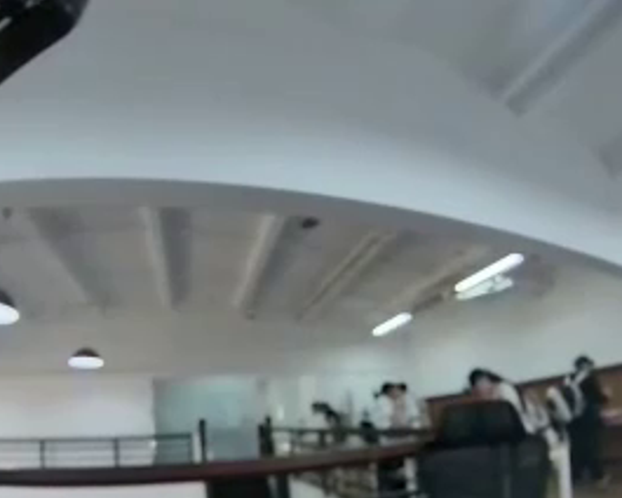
Q: Depth to the spot at pixel (522, 261), please. [metres]
A: Estimated at 5.09 metres.
Q: Say the depth of the spot at pixel (191, 377). [metres]
A: Looks like 6.04 metres.
Q: Let me know the depth of the spot at pixel (111, 283). [metres]
A: About 6.17 metres from the camera.
Q: What's the z-distance of the spot at pixel (142, 339) from the camera (metres)?
A: Somewhere near 6.08 metres.
Q: The spot at pixel (597, 355) is less than 2.7 metres from camera, true?
A: No.
Q: How much distance separates the camera from the spot at pixel (43, 320) (metres)?
A: About 5.64 metres from the camera.
Q: From where this photo was taken, how far away is the spot at pixel (447, 311) (metres)?
A: Estimated at 6.93 metres.
Q: I'd like to know the distance between the spot at pixel (43, 320) and the spot at pixel (522, 261). [metres]
A: It's about 8.40 metres.
